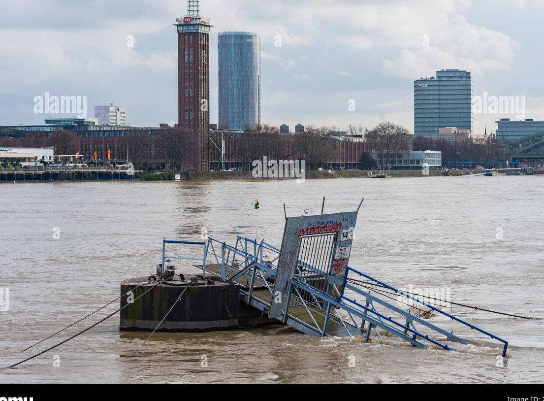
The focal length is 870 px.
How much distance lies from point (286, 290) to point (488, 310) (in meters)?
7.11

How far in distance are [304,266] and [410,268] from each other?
13.5 m

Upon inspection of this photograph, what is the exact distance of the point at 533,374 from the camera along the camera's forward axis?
18.8 meters

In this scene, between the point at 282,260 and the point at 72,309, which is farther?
the point at 72,309

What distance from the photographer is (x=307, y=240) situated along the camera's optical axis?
23.0 meters

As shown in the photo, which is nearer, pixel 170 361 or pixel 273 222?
pixel 170 361

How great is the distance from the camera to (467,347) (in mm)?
21170

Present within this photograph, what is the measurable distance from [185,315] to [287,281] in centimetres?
278

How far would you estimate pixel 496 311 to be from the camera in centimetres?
2665

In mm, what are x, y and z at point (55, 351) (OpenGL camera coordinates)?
(-5304, -3695, -21358)

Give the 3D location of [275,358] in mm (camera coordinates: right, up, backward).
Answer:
(80, -3680, -20238)

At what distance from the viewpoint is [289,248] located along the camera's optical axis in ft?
72.9

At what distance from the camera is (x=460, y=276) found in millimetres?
34286

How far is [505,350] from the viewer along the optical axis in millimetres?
20258

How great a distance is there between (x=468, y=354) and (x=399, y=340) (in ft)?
6.97

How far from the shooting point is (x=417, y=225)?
60724 millimetres

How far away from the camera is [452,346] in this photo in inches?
840

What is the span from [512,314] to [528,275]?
8852mm

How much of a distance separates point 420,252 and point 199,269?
14.2 m

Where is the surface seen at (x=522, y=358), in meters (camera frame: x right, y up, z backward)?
(5.84, -3.69, -20.29)
